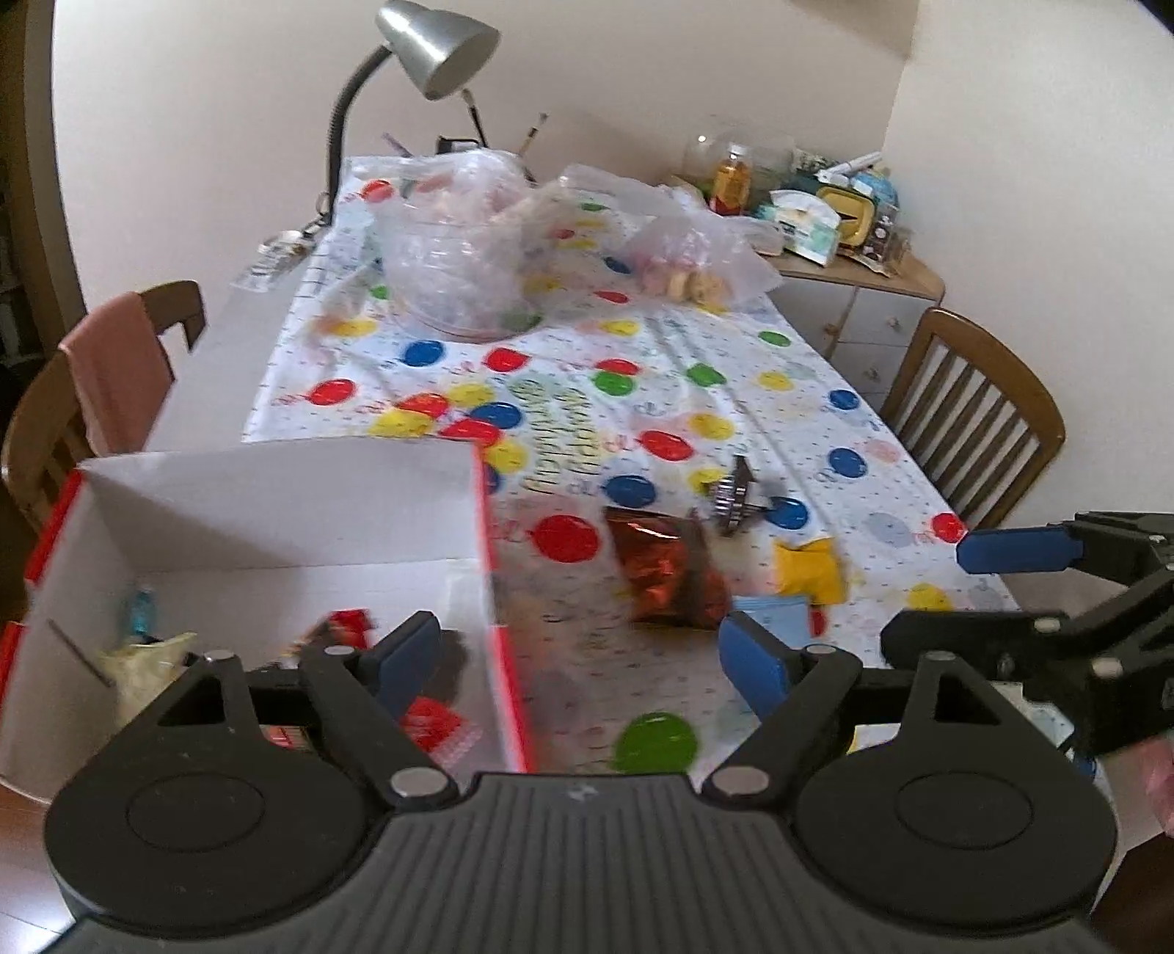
Q1. Looking at this photo, is the pink cloth or the red packet at (434, 722) farther from where the picture was taken?
A. the pink cloth
B. the red packet
A1. A.

Q2. I'd like to know which is nearer the camera: the light blue packet at (771, 609) or the pale yellow packet at (147, 660).
A. the pale yellow packet
B. the light blue packet
A2. A.

Q3. For the white cardboard box and the dark wrapped sweet, whose distance to the camera is larger?
A. the white cardboard box
B. the dark wrapped sweet
A3. B.

Q4. Could you figure out which of the grey desk lamp and the orange foil packet at (664, 579) is farther away?
A. the orange foil packet
B. the grey desk lamp
A4. B.

Q5. Can I get the width of the orange foil packet at (664, 579)?
A. 22 millimeters
B. 60 millimeters
C. 37 millimeters
D. 97 millimeters
A5. B.

